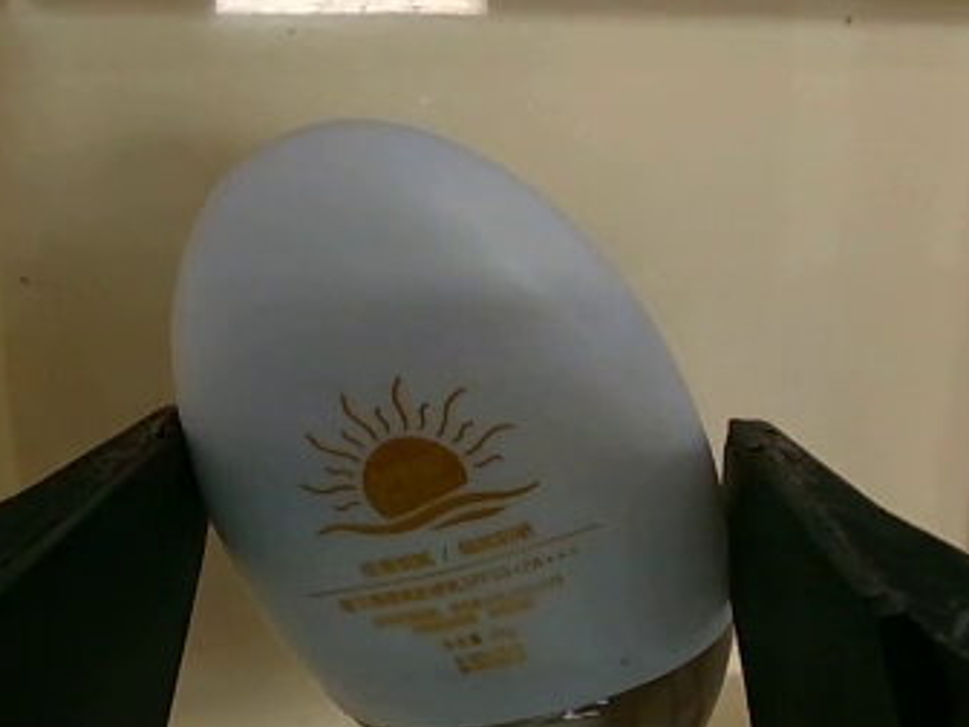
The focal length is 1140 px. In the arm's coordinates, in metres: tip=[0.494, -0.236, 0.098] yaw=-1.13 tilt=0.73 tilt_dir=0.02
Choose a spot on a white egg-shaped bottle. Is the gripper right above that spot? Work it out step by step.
White egg-shaped bottle: pixel (454, 460)
Spot straight below the gripper: (465, 438)
Error right in the picture ≈ -0.009 m
Error up in the picture ≈ 0.007 m
Picture right, in the arm's axes = (cos(yaw), sin(yaw)) = (cos(-1.13), sin(-1.13)) = (0.427, -0.904)
Picture up, in the arm's axes = (-sin(yaw), cos(yaw)) = (0.904, 0.427)
Move = error right · picture right + error up · picture up = -0.009 · (0.427, -0.904) + 0.007 · (0.904, 0.427) = (0.002, 0.011) m
Target = tip + move = (0.494, -0.236) + (0.002, 0.011) = (0.496, -0.225) m
Distance to move = √(0.002² + 0.011²) = 0.011 m
Lined up (within 0.02 m)? 0.011 < 0.02, so yes
